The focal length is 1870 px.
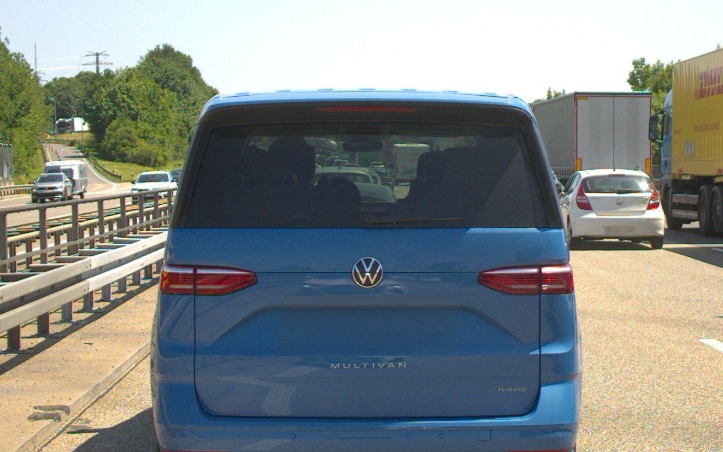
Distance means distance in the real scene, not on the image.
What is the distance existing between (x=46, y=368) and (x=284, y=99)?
19.9 feet

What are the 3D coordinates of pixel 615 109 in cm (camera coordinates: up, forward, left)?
(386, 6201, -843)

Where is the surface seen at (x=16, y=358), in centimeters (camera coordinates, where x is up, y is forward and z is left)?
(-99, 1418, 260)

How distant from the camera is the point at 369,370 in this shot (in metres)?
7.72

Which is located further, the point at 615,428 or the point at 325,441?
the point at 615,428

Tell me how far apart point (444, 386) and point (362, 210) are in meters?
0.88

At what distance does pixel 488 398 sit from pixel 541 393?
23 cm

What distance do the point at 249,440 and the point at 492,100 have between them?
1819 mm

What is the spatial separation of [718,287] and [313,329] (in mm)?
16813

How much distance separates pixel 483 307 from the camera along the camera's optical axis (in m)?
7.73

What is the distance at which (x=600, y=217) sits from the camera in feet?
112

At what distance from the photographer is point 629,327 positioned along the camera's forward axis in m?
17.9

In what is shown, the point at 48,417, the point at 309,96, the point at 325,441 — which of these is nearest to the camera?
the point at 325,441

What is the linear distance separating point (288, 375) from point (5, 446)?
2734mm

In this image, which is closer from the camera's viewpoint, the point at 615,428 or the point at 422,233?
the point at 422,233

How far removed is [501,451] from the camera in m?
7.68

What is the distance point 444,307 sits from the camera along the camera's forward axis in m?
7.75

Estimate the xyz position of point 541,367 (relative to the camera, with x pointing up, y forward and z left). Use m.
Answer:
(-0.58, 7.77, -0.75)

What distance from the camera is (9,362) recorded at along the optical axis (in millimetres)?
13892

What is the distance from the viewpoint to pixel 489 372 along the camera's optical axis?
25.4 feet

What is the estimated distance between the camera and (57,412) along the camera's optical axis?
36.5ft

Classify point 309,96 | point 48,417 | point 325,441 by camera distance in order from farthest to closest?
point 48,417 > point 309,96 > point 325,441
